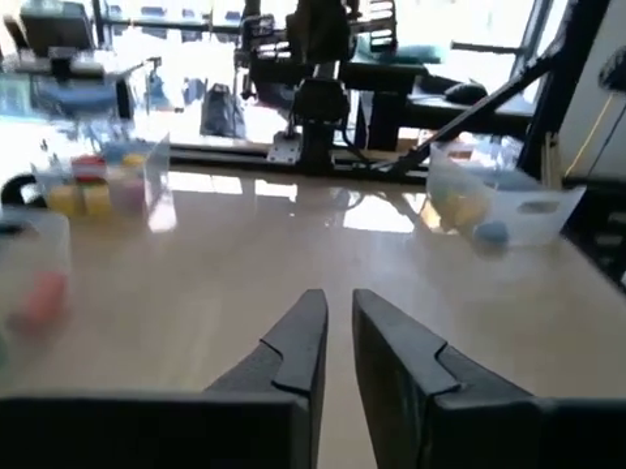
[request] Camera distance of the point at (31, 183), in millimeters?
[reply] I'd say 552 millimeters.
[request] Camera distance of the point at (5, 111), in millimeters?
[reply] I'd say 2507 millimeters.
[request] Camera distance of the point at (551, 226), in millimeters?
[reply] I'd say 570 millimeters.
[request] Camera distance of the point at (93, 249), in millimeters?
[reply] I'd say 475 millimeters.
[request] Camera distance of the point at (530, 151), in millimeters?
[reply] I'd say 697 millimeters.
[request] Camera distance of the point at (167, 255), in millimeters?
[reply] I'd say 479 millimeters.
